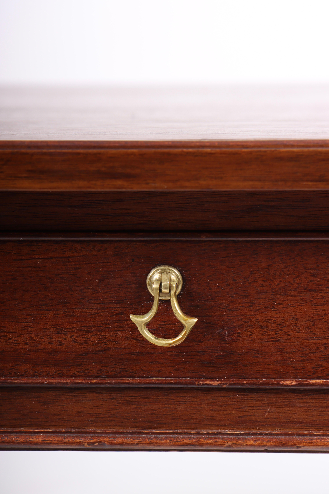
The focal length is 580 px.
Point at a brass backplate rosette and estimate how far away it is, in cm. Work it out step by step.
Pixel: (158, 275)
Edge pixels: (146, 280), (182, 279)
Span in the image = sqrt((182 - 146)^2 + (280 - 279)^2) = 36 px
Physical span: about 2.3 cm
Distance from the camera = focal length * physical span / span in the image = 580 * 2.3 / 36 = 37.1 cm
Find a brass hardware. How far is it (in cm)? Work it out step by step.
Pixel: (164, 290)
Edge pixels: (164, 266), (165, 346)
Span in the image = sqrt((165 - 164)^2 + (346 - 266)^2) = 80 px
Physical span: about 5.1 cm
Distance from the camera = focal length * physical span / span in the image = 580 * 5.1 / 80 = 37.0 cm
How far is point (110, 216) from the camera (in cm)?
35.9
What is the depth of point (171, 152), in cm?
32.2
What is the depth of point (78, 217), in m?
0.361
